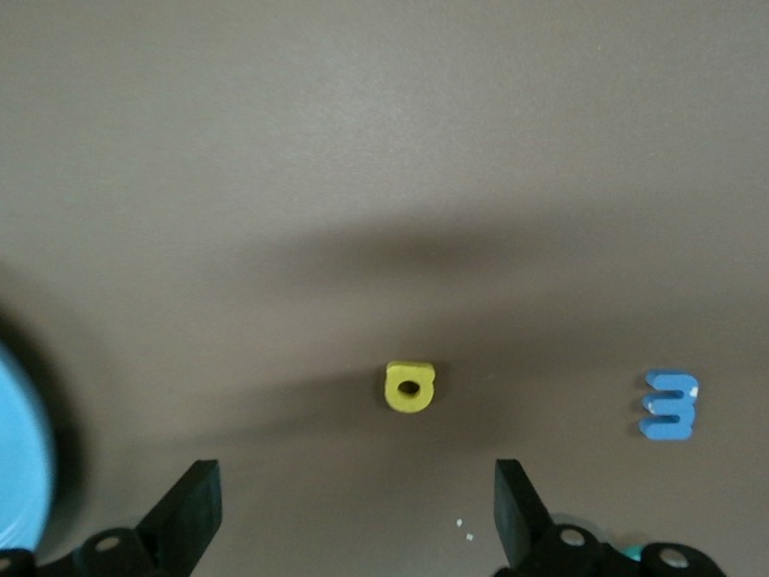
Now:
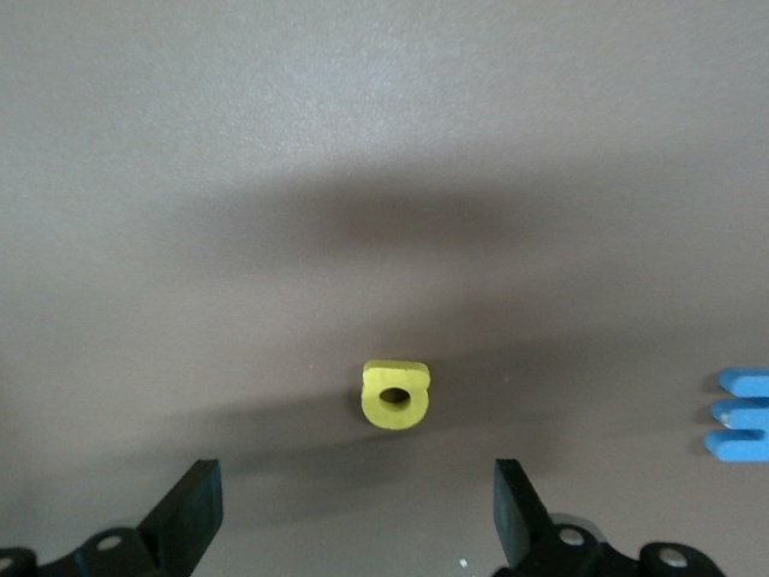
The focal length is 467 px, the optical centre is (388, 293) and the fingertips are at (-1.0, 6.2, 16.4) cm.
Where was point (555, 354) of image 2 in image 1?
[526, 355]
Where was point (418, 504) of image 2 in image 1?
[425, 472]
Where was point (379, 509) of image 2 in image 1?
[395, 475]
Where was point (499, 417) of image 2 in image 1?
[485, 404]
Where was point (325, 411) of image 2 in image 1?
[357, 398]
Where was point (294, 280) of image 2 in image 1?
[338, 302]
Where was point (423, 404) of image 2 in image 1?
[429, 393]
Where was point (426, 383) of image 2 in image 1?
[432, 378]
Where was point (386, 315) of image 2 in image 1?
[404, 327]
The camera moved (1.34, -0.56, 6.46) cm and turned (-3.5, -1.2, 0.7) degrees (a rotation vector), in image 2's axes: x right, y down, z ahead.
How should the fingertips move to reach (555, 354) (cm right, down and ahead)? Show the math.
Match in image 1: (526, 355)
Lens distortion: small
Corrected for the turn = (526, 355) rotated by (3.5, 1.2, -0.7) degrees = (536, 325)
Disparity in y = 325 - 354 = -29 px
Pixels from centre = 325 - 293 = 32 px
Depth = (focal length * move down - pixels from centre * move ahead) / disparity = (467 * (-0.56) - 32 * 6.46) / (-29) = (-261.52 - 206.72) / (-29) = -468.24 / (-29) = 16.1 cm
Right of the camera = (x - centre x) * depth / focal length = (555 - 388) * 16.1 / 467 = 5.8 cm
Down from the camera = (y - centre y) * depth / focal length = (354 - 293) * 16.1 / 467 = 2.1 cm
From the fingertips = (right, down, depth) - fingertips = (5.8, 2.1, 16.1) - (-1.0, 6.2, 16.4) = (6.8, -4.1, -0.3) cm
Between the fingers? no
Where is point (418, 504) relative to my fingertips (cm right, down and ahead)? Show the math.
Match in image 1: (425, 472)
Lens distortion: small
Corrected for the turn = (425, 472) rotated by (3.5, 1.2, -0.7) degrees = (436, 440)
Disparity in y = 440 - 504 = -64 px
Pixels from centre = 440 - 293 = 147 px
Depth = (focal length * move down - pixels from centre * move ahead) / disparity = (467 * (-0.56) - 147 * 6.46) / (-64) = (-261.52 - 949.62) / (-64) = -1211.14 / (-64) = 18.9 cm
Right of the camera = (x - centre x) * depth / focal length = (418 - 388) * 18.9 / 467 = 1.2 cm
Down from the camera = (y - centre y) * depth / focal length = (504 - 293) * 18.9 / 467 = 8.5 cm
From the fingertips = (right, down, depth) - fingertips = (1.2, 8.5, 18.9) - (-1.0, 6.2, 16.4) = (2.2, 2.3, 2.5) cm
Between the fingers? no
